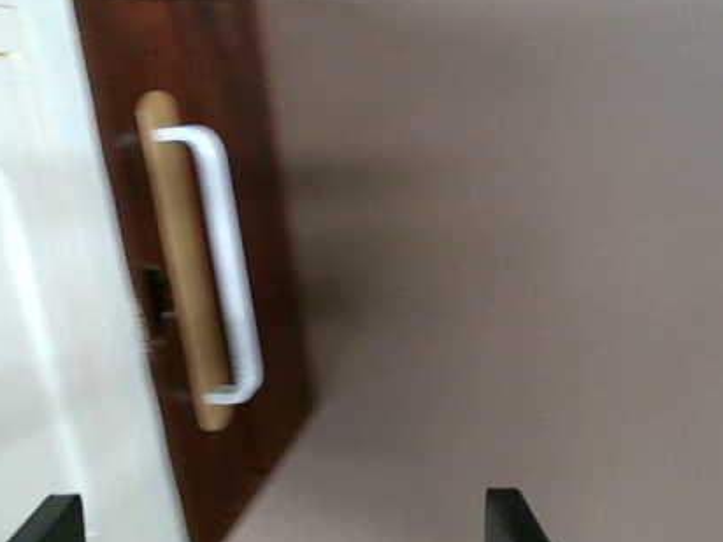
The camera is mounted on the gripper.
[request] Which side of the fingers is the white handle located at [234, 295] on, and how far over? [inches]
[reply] Best guess: 1.7 inches left.
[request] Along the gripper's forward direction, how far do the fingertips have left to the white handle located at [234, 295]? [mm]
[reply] Looks like 233 millimeters.
